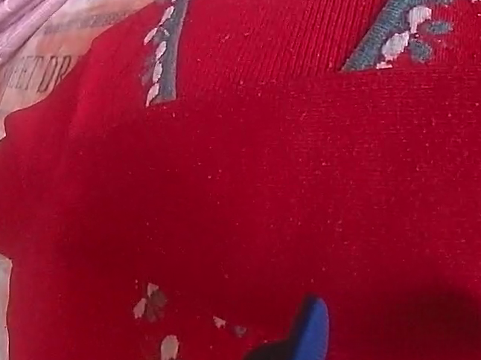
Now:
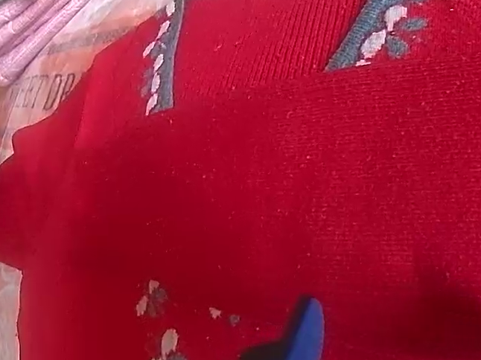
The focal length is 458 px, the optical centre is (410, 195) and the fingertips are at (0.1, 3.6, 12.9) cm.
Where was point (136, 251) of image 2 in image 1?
[134, 248]
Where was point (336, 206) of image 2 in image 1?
[354, 219]
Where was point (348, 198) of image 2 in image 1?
[366, 211]
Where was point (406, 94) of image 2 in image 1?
[431, 102]
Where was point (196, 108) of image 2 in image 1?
[201, 101]
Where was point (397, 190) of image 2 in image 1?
[420, 206]
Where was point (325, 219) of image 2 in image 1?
[341, 232]
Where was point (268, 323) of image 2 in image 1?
[275, 332]
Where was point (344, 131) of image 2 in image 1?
[363, 138]
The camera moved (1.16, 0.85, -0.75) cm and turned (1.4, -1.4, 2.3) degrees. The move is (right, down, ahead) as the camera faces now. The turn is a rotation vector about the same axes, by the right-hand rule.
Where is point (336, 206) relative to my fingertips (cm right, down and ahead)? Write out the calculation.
In image 1: (354, 219)
Lens distortion: small
With the camera's turn undone = (354, 219) rotated by (-1.4, 1.4, -2.3) degrees = (366, 232)
Shift in x = 366 - 336 = 30 px
Pixels from centre = 366 - 410 = -44 px
Depth = (focal length * move right - pixels from centre * move ahead) / shift = (458 * 1.16 - (-44) * (-0.75)) / 30 = (531.28 - 33) / 30 = 498.28 / 30 = 16.6 cm
Right of the camera = (x - centre x) * depth / focal length = (336 - 410) * 16.6 / 458 = -2.7 cm
Down from the camera = (y - centre y) * depth / focal length = (206 - 195) * 16.6 / 458 = 0.4 cm
Offset = (right, down, depth) - fingertips = (-2.7, 0.4, 16.6) - (0.1, 3.6, 12.9) = (-2.8, -3.2, 3.7) cm
Between the fingers? no
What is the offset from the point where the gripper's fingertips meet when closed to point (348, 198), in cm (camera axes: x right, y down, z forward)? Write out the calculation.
In image 1: (366, 211)
Lens distortion: small
With the camera's turn undone = (366, 211) rotated by (-1.4, 1.4, -2.3) degrees = (378, 224)
Shift in x = 378 - 348 = 30 px
Pixels from centre = 378 - 410 = -32 px
Depth = (focal length * move right - pixels from centre * move ahead) / shift = (458 * 1.16 - (-32) * (-0.75)) / 30 = (531.28 - 24) / 30 = 507.28 / 30 = 16.9 cm
Right of the camera = (x - centre x) * depth / focal length = (348 - 410) * 16.9 / 458 = -2.3 cm
Down from the camera = (y - centre y) * depth / focal length = (198 - 195) * 16.9 / 458 = 0.1 cm
Offset = (right, down, depth) - fingertips = (-2.3, 0.1, 16.9) - (0.1, 3.6, 12.9) = (-2.4, -3.5, 4.0) cm
Between the fingers? no
